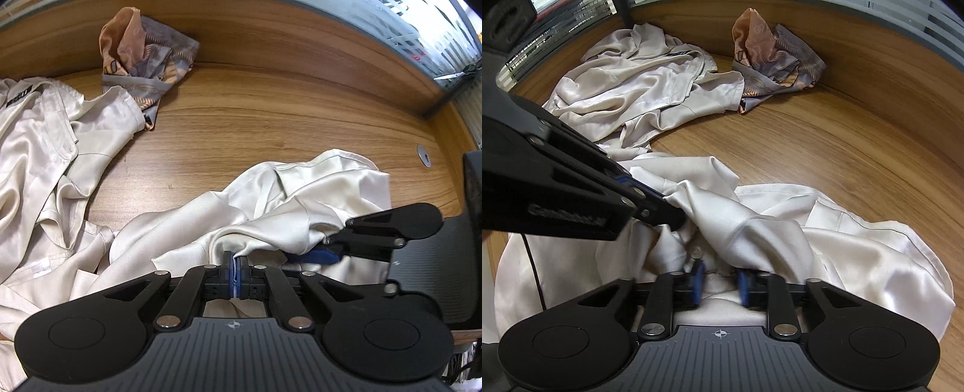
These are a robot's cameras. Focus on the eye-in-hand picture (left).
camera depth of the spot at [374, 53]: 29.1 centimetres
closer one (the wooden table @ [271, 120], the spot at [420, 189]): the wooden table @ [271, 120]
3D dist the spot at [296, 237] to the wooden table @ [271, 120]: 19.4 centimetres
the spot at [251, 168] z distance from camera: 25.1 centimetres
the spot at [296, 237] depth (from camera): 15.1 centimetres
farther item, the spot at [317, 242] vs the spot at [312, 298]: the spot at [317, 242]
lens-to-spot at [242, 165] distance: 25.3 centimetres
